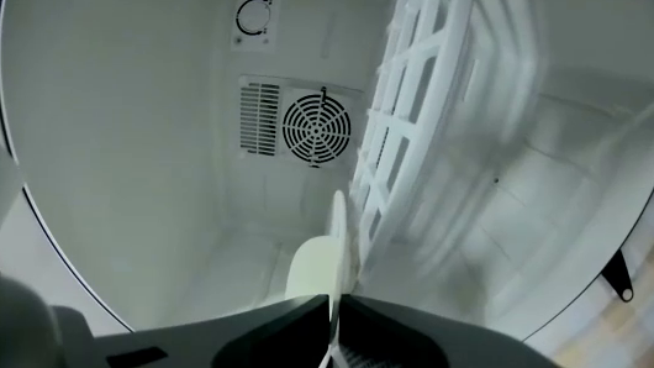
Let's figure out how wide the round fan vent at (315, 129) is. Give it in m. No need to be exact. 0.08 m
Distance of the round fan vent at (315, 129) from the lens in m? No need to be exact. 0.20 m
